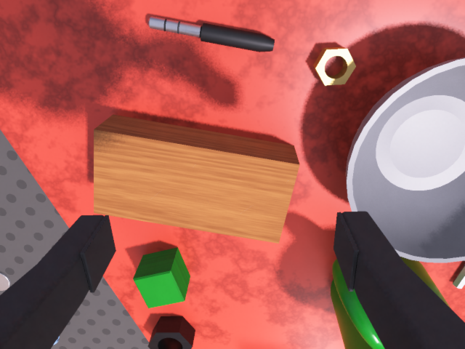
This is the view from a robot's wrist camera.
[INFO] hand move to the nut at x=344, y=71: 3 inches to the right; 2 inches up; 4 inches forward
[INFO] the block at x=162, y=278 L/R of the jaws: left
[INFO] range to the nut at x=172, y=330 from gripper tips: 7 inches
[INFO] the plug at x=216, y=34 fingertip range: 5 inches
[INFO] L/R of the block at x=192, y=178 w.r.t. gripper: left
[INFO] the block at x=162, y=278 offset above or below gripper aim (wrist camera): 4 inches down
